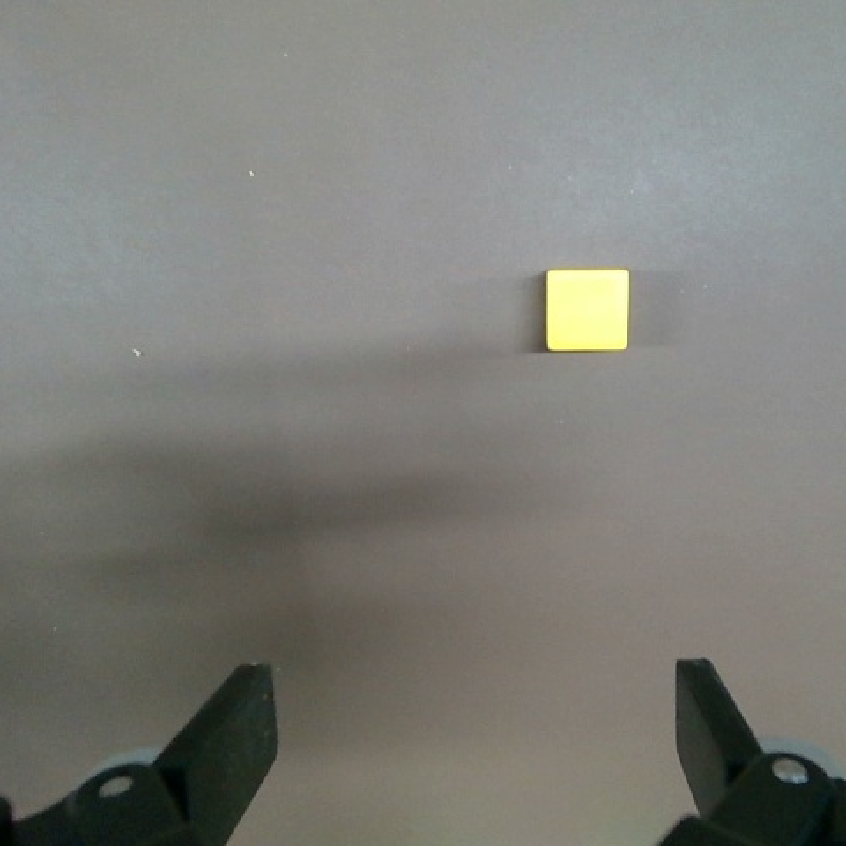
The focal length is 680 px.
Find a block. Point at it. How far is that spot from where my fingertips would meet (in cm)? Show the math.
Where the fingertips would meet: at (475, 674), depth: about 16.4 cm
Block: at (589, 300), depth: about 44.3 cm
Forward = object depth - fingertip depth = 44.3 - 16.4 = 27.9 cm
Right of the fingertips: about 5.5 cm
Down from the fingertips: about -14.1 cm
Straight-line distance = sqrt(forward^2 + right^2 + down^2) = sqrt(27.9^2 + 5.5^2 + (-14.1)^2) = 31.7 cm
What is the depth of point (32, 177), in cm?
45.8
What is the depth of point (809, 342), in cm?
47.3
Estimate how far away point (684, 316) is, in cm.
47.1
